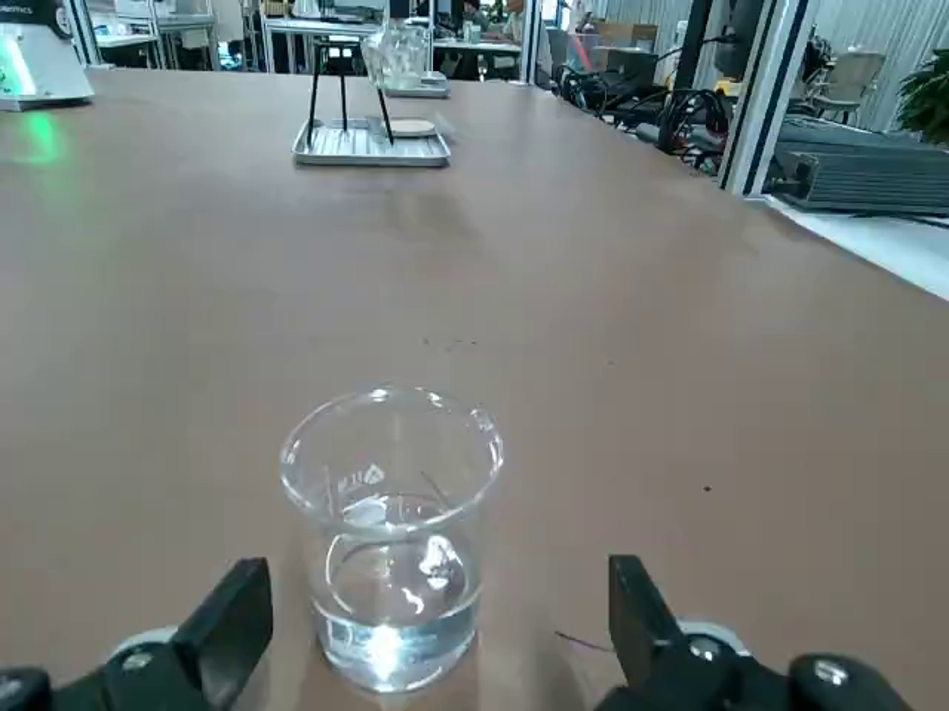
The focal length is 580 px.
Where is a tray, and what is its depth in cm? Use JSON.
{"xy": [404, 151], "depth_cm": 74.3}
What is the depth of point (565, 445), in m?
0.271
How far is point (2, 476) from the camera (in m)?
0.231
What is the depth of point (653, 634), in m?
0.105
